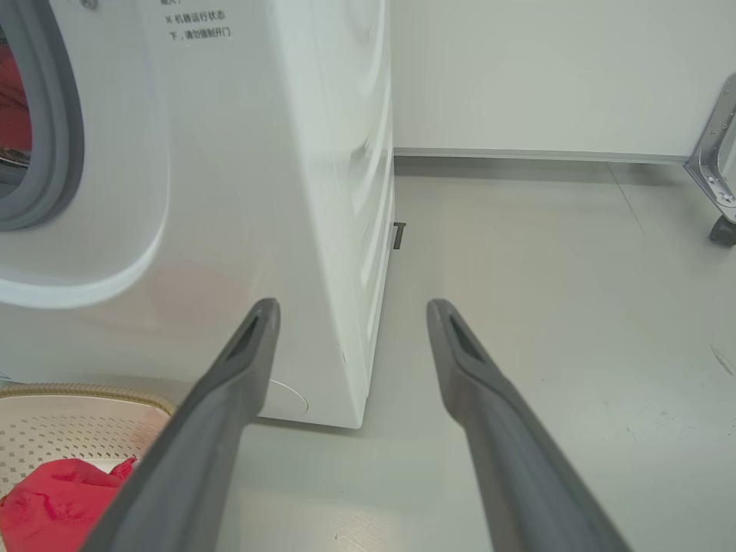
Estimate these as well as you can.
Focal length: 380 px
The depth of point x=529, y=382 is 49 centimeters.
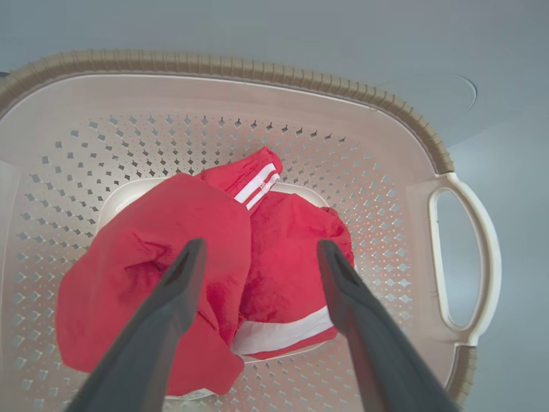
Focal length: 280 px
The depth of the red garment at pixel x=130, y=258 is 11 centimeters.
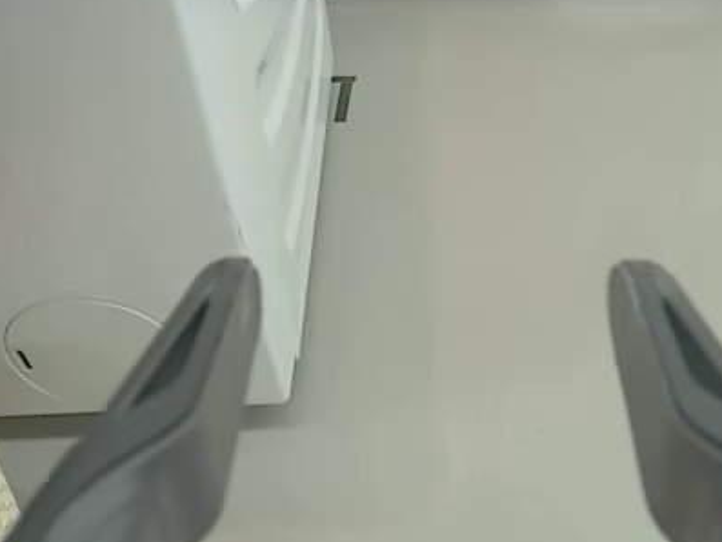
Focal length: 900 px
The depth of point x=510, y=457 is 57 centimeters.
